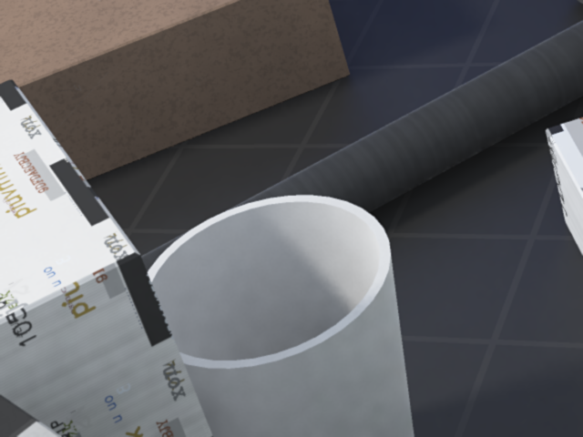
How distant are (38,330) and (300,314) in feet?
0.606

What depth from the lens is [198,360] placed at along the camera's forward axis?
481 mm

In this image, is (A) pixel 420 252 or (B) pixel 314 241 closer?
(B) pixel 314 241

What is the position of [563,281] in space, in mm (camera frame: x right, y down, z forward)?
(91, 21, 601)

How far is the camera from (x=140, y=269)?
374 mm

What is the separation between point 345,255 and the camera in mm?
527

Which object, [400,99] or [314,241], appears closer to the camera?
[314,241]

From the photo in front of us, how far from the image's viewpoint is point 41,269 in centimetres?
37.6

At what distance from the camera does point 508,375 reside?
57.2 centimetres

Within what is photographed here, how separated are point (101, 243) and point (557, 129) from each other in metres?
0.257

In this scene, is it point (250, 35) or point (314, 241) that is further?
point (250, 35)

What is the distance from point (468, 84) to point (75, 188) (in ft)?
0.958

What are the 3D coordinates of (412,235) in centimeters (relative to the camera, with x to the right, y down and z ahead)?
(4.3, 0.6, 64.3)

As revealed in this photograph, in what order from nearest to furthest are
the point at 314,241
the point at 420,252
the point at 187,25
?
the point at 314,241 → the point at 420,252 → the point at 187,25

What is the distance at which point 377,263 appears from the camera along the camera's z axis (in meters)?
0.511

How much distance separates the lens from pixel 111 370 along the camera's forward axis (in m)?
0.383

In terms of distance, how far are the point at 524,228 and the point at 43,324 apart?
29.1 centimetres

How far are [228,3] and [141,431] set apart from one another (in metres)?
0.337

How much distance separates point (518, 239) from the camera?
2.050ft

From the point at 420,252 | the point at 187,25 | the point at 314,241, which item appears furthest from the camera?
the point at 187,25

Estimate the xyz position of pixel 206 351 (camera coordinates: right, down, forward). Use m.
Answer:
(-0.025, 0.040, 0.535)

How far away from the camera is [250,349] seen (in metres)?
0.548

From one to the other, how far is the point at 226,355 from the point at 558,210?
0.495 feet
